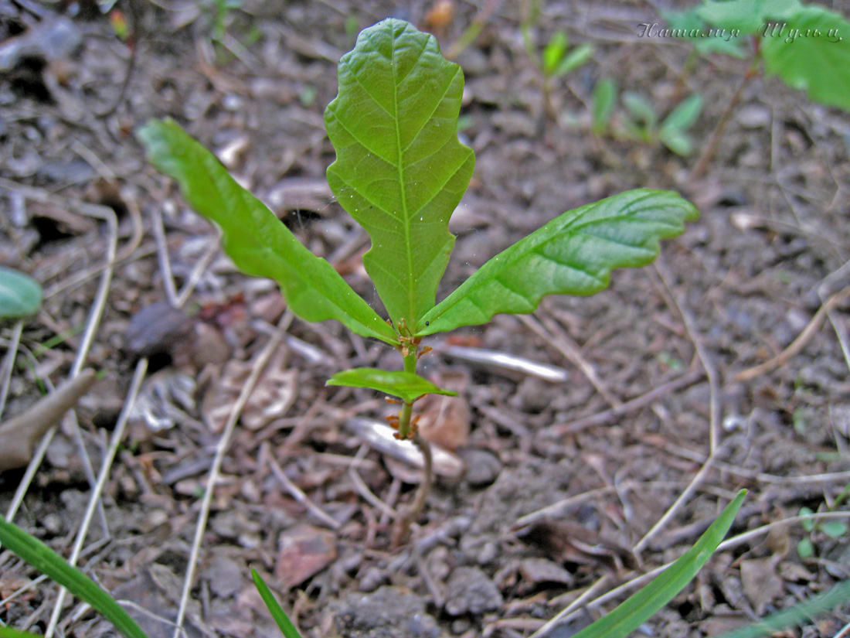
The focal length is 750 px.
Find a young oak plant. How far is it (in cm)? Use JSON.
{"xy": [409, 214], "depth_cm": 15.4}
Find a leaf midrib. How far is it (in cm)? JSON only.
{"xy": [404, 192], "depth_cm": 15.2}
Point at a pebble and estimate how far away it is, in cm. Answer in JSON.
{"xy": [470, 593], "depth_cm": 18.0}
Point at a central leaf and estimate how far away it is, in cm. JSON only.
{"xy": [399, 159], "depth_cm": 15.0}
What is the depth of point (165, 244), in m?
0.252
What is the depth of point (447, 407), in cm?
21.7
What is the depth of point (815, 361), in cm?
23.0
